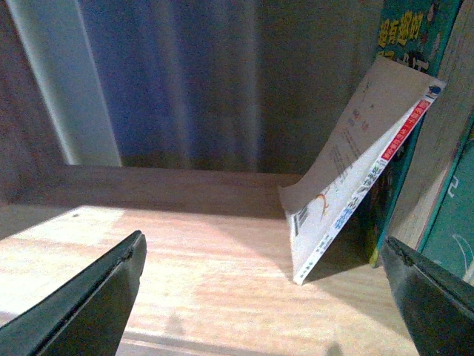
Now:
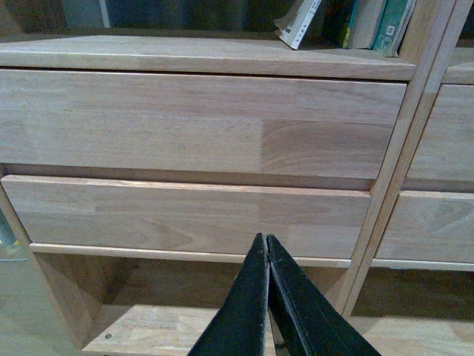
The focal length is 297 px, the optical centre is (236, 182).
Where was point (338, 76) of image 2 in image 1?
out of view
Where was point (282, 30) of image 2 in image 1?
[289, 216]
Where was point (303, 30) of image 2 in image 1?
[310, 262]
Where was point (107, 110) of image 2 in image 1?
out of view
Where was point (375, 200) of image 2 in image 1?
out of view
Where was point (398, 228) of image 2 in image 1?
out of view
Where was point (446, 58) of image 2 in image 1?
out of view
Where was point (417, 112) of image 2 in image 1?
out of view
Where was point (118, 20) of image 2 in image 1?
[126, 145]
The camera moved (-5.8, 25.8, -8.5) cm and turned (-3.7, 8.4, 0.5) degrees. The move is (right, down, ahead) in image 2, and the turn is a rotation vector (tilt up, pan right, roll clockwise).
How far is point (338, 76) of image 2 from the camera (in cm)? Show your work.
In image 1: out of view, so can't triangulate
Depth ≈ 34.2 cm
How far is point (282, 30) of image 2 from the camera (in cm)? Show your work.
In image 1: (289, 216)
Lens distortion: small
Without the rotation = (289, 216) rotated by (3.7, -8.4, -0.5) degrees = (245, 196)
Parallax in y = 196 - 30 = 166 px
Pixels from centre = 196 - 182 = 14 px
Depth = (focal length · move down - pixels from centre · move ahead) / parallax = (297 · 25.8 - 14 · (-8.5)) / 166 = (7662.6 - (-119)) / 166 = 7781.6 / 166 = 46.9 cm
